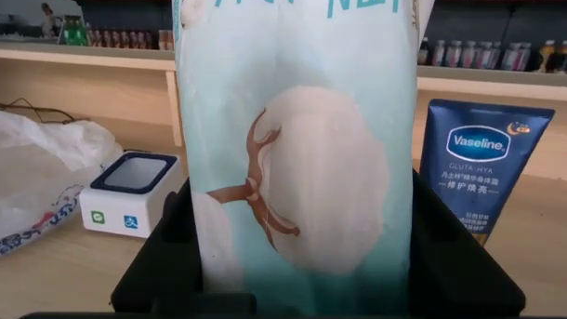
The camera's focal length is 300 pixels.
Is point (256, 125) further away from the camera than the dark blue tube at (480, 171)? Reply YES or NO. NO
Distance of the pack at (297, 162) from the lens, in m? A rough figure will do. 0.08 meters
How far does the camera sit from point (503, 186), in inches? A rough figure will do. 11 inches
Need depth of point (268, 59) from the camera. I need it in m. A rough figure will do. 0.08 meters
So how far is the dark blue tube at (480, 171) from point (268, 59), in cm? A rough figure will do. 27 centimeters
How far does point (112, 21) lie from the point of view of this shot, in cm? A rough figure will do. 230 centimeters
